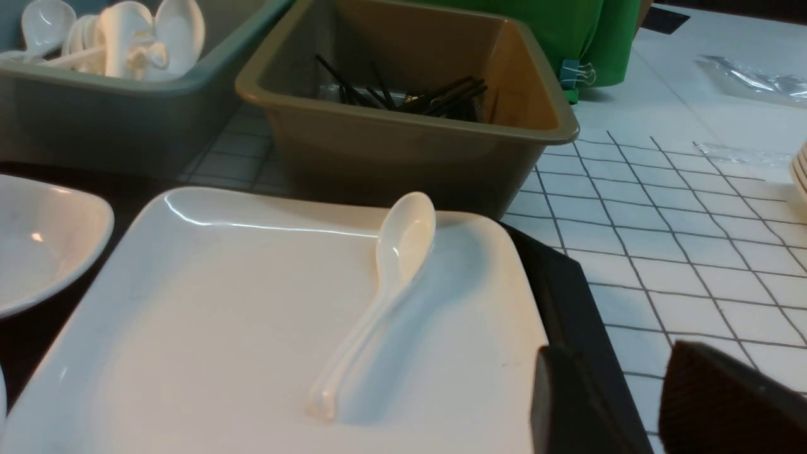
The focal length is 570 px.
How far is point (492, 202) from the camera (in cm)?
42.7
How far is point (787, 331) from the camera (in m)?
0.383
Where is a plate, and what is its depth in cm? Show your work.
Location: (252, 302)
Edge pixels: (68, 320), (541, 320)
Size in the image = 541 - 68 = 473 px
Physical size: about 24.4 cm
Distance = focal length * physical size / size in the image = 570 * 24.4 / 473 = 29.4 cm
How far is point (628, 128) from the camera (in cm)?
64.5
